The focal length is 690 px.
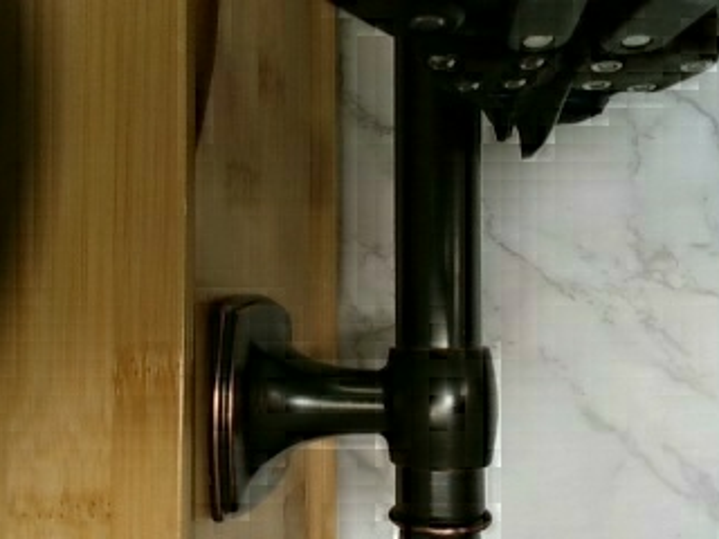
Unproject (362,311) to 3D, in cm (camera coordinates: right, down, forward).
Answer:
(0.1, 1.5, 25.0)

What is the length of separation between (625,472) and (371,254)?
11.7 cm

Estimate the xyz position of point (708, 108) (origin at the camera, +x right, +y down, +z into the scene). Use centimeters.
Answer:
(12.3, -5.6, 24.1)

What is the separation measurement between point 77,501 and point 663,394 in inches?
7.49

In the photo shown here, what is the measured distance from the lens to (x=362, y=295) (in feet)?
0.821

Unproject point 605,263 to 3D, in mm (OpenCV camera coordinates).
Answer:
(87, -2, 244)

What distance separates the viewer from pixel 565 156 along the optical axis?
249 mm

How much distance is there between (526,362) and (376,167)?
8.9 cm

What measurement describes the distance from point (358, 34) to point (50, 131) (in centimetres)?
14.0

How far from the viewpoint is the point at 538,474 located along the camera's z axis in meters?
0.246

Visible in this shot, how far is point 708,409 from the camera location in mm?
236

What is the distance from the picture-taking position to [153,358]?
13.5 centimetres

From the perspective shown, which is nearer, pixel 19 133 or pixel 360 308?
pixel 19 133

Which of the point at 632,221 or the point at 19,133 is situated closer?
the point at 19,133

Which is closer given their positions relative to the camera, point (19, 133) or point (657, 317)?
point (19, 133)

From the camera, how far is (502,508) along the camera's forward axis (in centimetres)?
24.7

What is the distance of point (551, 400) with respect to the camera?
246 mm

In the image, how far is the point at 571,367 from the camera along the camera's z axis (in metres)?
0.245

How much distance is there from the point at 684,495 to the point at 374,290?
0.127 metres

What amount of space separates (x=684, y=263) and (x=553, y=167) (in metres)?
0.056

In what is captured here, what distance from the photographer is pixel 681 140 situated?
242 millimetres
